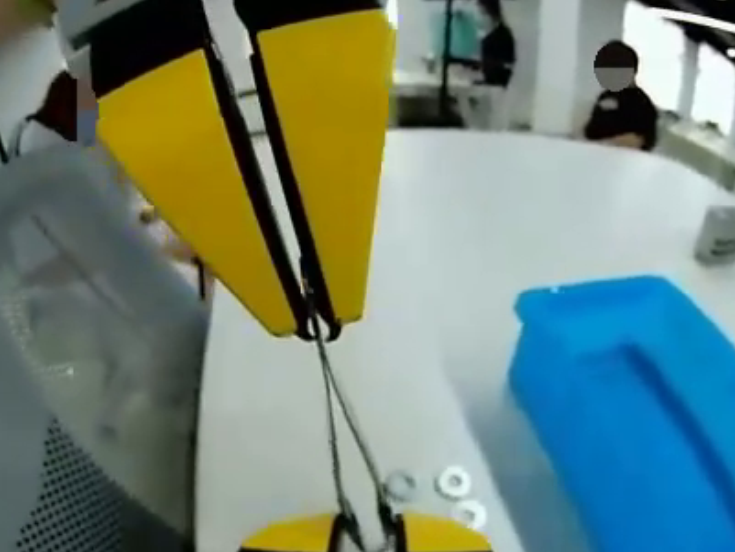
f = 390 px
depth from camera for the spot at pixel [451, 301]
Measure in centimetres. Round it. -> I'd say 26cm.
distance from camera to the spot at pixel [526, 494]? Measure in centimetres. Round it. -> The camera is 14cm from the spot at pixel [526, 494].
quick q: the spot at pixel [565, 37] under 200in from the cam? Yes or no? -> Yes.
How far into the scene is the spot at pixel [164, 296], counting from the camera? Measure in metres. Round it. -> Close to 0.23m.
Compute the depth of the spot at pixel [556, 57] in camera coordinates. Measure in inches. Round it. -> I'd say 120in.
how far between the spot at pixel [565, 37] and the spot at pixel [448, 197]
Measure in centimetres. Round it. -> Around 373cm.
